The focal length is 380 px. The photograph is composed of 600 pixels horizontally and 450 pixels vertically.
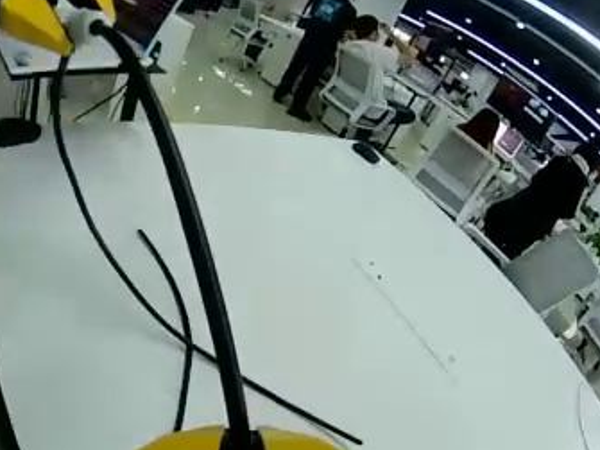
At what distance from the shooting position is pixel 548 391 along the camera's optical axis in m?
0.658

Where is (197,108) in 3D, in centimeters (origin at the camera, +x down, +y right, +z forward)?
(-95.9, -80.0, 288.5)

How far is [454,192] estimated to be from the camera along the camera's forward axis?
2.262m

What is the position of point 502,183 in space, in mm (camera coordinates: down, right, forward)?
(-363, 1660, 2759)

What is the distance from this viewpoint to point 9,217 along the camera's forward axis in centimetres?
37.7

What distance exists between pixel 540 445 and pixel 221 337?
0.719m

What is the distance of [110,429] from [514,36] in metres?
6.630

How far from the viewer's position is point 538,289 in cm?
126.4

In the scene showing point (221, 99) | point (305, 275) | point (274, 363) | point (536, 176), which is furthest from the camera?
point (221, 99)

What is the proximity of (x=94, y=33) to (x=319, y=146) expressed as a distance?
93.7 cm

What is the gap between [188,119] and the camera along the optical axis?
8.709 ft

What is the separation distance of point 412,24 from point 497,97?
407.5cm

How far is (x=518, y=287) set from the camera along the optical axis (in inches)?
53.50

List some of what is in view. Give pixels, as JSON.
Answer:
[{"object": "cable", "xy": [190, 214]}]

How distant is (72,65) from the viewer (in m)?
0.485

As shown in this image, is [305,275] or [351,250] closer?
[305,275]

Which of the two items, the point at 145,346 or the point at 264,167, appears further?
the point at 264,167

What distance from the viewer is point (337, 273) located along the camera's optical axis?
61.0cm
